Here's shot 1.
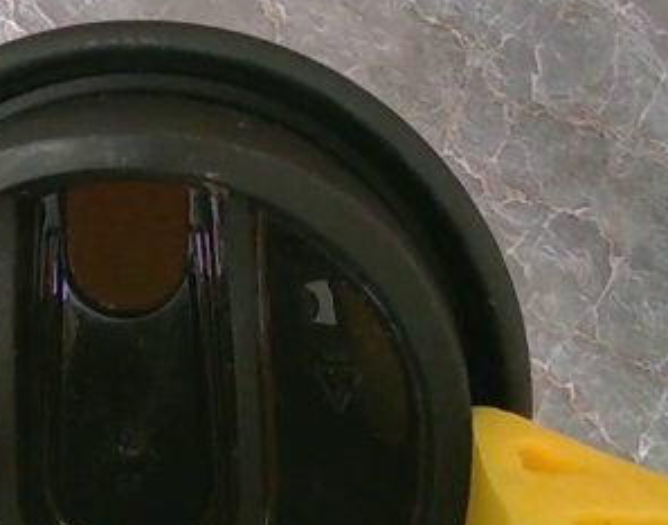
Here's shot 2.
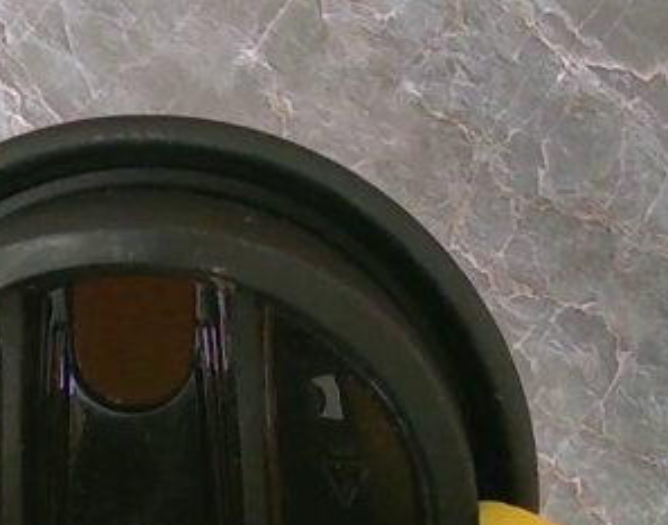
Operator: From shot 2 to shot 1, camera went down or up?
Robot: down
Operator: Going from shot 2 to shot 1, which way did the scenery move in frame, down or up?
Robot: up
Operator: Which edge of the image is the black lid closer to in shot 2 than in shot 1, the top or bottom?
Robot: bottom
